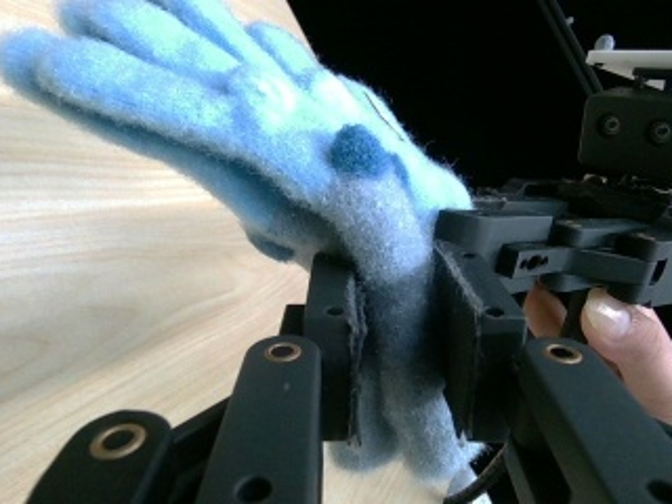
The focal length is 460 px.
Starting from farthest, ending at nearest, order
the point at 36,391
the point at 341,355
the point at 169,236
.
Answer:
the point at 169,236, the point at 36,391, the point at 341,355

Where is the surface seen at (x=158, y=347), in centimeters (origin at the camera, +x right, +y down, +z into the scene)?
(-8.5, 4.6, 22.1)

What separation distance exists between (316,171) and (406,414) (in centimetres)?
4.8

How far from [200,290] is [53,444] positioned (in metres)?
0.105

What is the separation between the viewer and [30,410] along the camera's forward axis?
16.8 centimetres

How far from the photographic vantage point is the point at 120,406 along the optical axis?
19.5 cm

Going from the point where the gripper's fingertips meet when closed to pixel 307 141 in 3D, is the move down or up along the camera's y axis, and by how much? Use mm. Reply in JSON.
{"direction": "up", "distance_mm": 28}

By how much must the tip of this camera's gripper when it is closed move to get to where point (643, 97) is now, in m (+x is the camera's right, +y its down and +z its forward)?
(0.108, -0.069, 0.061)

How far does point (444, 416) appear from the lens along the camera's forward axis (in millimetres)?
84

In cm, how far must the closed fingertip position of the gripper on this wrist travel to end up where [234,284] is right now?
18.6

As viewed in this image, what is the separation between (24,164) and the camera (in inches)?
8.12

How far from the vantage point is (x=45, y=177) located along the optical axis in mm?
212

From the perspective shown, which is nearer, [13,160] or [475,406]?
[475,406]

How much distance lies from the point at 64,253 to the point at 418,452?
0.604ft

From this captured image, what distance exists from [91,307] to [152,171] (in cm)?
9.6

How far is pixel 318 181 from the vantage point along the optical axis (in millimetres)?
83

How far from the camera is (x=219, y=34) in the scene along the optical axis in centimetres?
9.6

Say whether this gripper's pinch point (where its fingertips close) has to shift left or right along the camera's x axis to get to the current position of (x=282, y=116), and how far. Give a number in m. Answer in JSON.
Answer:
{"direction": "left", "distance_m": 0.024}

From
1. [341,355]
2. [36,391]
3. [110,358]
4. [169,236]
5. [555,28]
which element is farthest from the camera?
[555,28]

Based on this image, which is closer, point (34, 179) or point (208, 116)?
point (208, 116)

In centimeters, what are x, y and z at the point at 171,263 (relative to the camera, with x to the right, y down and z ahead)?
(-8.9, 0.6, 25.0)

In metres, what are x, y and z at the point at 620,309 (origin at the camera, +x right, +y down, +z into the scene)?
(0.104, 0.021, 0.161)

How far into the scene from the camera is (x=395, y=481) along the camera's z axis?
0.327 m

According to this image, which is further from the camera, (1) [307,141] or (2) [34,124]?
(2) [34,124]

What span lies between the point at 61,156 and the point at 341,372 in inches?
8.42

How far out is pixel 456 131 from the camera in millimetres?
1106

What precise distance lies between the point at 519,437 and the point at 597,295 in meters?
0.121
